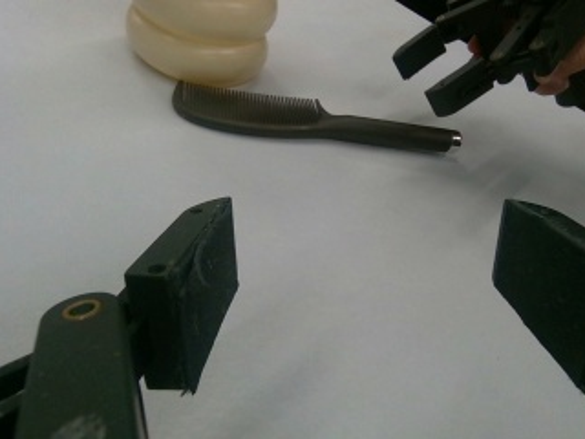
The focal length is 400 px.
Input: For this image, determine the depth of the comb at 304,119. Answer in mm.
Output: 286mm.
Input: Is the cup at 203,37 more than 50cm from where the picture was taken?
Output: No.
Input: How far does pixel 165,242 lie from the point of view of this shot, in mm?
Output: 80mm.
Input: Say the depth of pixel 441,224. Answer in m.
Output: 0.261m.
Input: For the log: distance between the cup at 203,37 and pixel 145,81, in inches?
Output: 2.1in.
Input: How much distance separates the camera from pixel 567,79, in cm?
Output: 26.8cm.
